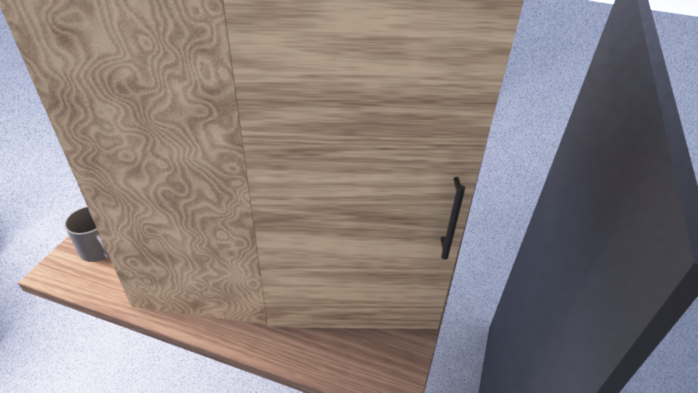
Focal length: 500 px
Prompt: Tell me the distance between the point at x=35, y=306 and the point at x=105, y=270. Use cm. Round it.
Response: 123cm

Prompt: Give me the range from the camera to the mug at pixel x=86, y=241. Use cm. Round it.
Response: 100cm

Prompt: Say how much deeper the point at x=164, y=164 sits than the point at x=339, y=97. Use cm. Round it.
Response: 10cm

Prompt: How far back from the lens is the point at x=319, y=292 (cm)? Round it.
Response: 86cm

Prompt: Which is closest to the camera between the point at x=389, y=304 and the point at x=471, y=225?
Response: the point at x=389, y=304

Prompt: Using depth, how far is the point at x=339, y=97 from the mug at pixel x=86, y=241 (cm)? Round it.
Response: 68cm

